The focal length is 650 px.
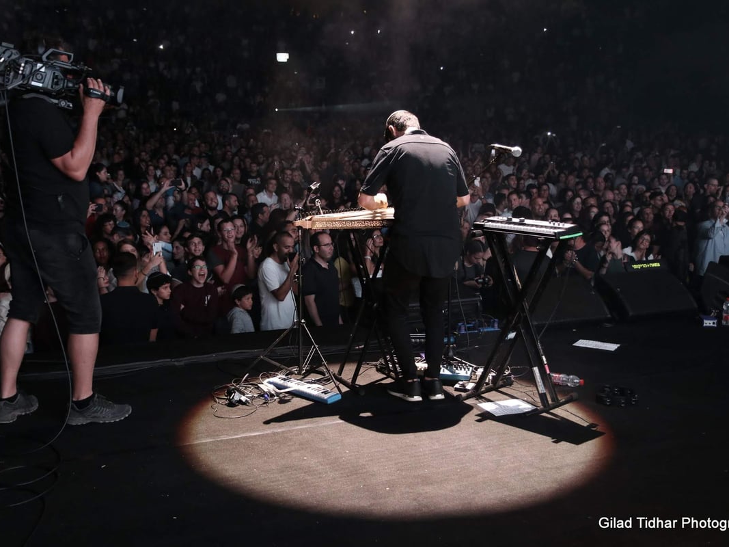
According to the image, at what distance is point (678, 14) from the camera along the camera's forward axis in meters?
12.2

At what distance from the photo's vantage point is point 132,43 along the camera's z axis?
11.6m

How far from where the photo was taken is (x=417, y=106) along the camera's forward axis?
1289 cm

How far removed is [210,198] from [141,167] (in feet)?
6.30

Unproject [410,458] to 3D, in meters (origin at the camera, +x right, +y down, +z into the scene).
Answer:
(0.18, 0.70, 2.46)

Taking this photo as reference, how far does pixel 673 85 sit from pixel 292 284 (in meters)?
11.3

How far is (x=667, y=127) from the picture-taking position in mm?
12645

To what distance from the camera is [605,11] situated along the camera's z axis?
1263cm

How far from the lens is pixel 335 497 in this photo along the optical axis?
85.0 inches

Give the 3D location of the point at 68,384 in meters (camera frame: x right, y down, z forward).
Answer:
(-1.49, 0.56, 3.29)

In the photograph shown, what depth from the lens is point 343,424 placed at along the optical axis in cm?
282

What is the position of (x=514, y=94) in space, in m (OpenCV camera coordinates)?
(3.02, -3.60, 13.11)

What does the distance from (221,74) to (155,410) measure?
10.6m

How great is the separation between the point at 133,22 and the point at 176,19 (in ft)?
2.60

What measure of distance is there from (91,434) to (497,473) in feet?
5.35

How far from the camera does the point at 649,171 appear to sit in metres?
10.0

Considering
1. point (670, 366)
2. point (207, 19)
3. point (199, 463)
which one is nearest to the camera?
point (199, 463)

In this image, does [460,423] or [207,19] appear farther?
[207,19]

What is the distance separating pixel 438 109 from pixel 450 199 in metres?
10.4

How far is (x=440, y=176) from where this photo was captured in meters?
2.91

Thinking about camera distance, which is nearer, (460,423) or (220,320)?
(460,423)

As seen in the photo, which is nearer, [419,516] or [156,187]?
[419,516]

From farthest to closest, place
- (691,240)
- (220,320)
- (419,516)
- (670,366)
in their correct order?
(691,240)
(220,320)
(670,366)
(419,516)
